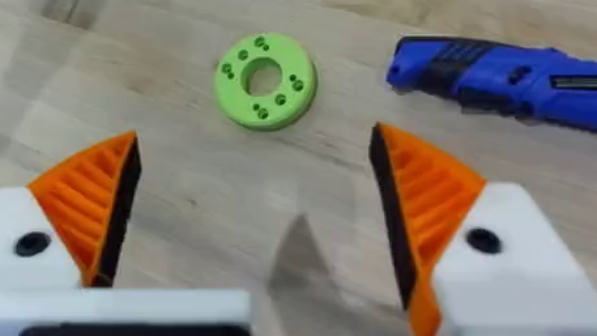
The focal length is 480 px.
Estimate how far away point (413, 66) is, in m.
0.37
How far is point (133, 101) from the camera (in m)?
0.47
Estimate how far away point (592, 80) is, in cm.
32.0
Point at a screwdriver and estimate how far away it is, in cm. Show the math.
Position in the image: (525, 98)
Opposite edges: (518, 118), (531, 48)
Size in the image = √((531 - 518)² + (118 - 48)²) = 71 px
Physical size ≈ 5.2 cm
Depth = focal length · physical size / size in the image = 480 · 5.2 / 71 = 35.2 cm
